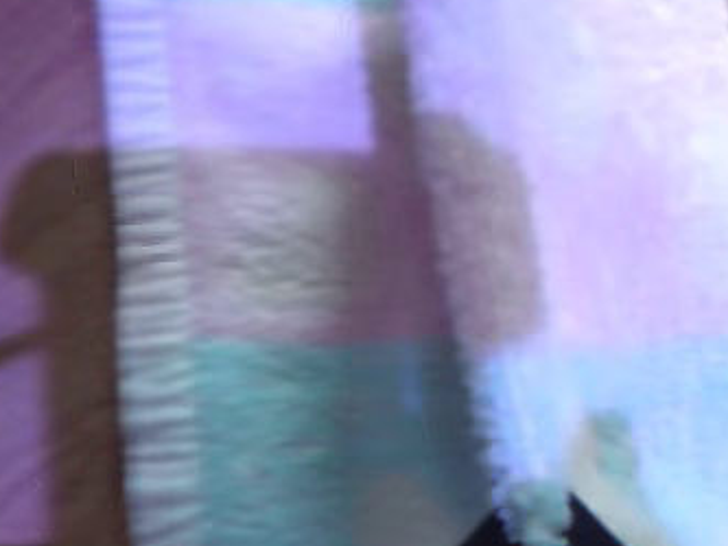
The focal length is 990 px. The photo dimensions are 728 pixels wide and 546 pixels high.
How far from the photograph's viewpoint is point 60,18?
226 millimetres

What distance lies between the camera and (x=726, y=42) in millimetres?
226

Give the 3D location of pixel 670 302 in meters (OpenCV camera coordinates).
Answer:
(0.066, 0.006, 0.206)

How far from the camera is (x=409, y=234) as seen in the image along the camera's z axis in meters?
0.209

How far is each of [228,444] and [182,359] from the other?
2.0 centimetres

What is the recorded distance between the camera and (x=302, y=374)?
0.207 metres

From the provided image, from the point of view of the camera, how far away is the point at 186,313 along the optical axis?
209 mm

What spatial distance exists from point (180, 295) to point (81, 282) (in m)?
0.021

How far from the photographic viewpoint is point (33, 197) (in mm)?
217

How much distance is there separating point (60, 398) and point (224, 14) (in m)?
0.087

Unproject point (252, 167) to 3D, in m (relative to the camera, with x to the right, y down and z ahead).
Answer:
(-0.023, -0.022, 0.214)

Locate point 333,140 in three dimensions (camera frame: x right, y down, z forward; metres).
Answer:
(-0.006, -0.028, 0.214)

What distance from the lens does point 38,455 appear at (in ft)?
0.677

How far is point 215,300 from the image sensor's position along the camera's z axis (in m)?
0.209

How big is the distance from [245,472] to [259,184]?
0.060 meters

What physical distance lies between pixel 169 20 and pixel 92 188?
0.039m

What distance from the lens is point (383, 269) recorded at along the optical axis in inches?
8.23
